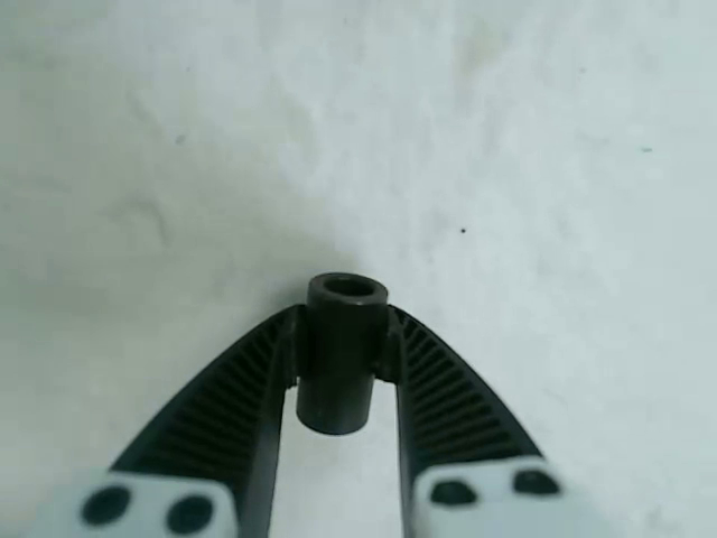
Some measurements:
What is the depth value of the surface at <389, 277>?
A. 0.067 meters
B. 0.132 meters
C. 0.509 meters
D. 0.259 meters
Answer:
B
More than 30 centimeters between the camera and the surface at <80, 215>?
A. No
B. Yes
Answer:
A
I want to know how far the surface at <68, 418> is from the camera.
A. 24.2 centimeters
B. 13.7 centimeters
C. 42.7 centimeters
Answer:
B
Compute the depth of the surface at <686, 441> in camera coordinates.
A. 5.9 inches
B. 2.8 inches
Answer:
A
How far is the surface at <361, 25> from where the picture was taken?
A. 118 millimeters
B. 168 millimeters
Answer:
A
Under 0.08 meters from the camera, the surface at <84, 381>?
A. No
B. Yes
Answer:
A
